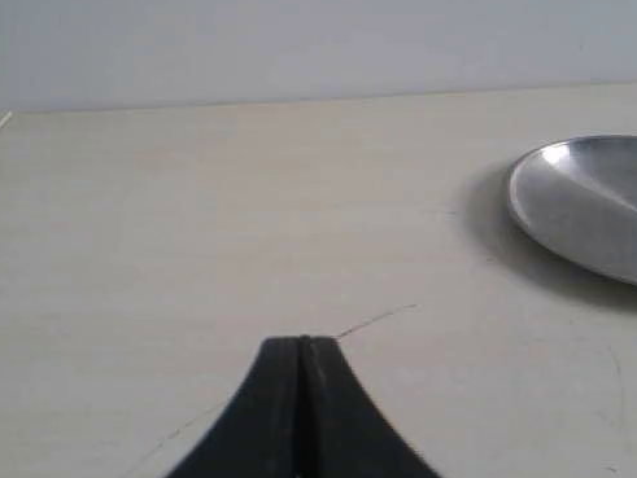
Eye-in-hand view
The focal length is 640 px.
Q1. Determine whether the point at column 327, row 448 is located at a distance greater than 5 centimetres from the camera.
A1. Yes.

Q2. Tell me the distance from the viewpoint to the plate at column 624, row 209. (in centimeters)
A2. It's about 47.9 centimetres away.

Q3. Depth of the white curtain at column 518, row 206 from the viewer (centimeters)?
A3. There isn't a white curtain in this view.

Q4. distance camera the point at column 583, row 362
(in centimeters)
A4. The camera is 35.8 centimetres from the point at column 583, row 362.

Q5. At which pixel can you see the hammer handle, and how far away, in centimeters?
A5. This photo doesn't show any hammer handle.

